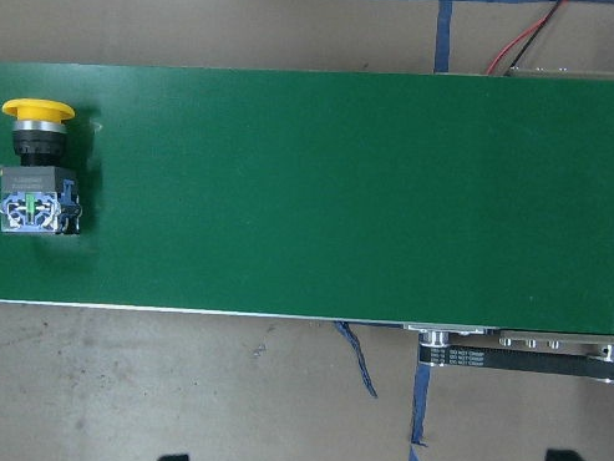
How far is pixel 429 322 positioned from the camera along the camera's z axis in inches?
13.30

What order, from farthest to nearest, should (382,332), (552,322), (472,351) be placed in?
(382,332), (472,351), (552,322)

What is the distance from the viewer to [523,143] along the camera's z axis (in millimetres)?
345

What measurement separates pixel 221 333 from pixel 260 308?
0.087 metres

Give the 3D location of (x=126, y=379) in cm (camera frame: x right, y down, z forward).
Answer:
(-13.2, 10.9, 42.4)

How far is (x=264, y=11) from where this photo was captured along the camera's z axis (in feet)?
1.442

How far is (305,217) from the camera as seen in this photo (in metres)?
0.351

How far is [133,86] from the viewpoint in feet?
1.204

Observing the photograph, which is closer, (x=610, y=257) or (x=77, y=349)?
(x=610, y=257)

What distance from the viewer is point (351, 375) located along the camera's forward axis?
0.411 m

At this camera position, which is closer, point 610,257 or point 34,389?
point 610,257

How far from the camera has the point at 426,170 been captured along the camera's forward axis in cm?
34.8

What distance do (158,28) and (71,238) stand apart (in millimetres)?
181

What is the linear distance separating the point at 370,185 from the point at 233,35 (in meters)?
0.175

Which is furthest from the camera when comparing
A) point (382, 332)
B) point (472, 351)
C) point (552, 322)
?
point (382, 332)

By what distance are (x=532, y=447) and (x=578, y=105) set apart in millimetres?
233

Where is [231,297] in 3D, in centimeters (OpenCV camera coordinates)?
(-4.6, 4.0, 34.8)

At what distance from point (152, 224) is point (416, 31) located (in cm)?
23.6

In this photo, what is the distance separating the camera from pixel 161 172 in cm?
36.1

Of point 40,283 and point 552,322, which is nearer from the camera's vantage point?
point 552,322

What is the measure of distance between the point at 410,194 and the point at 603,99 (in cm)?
12.7

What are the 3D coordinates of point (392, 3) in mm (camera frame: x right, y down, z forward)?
(63, -167, 433)

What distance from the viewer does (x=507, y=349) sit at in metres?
0.346
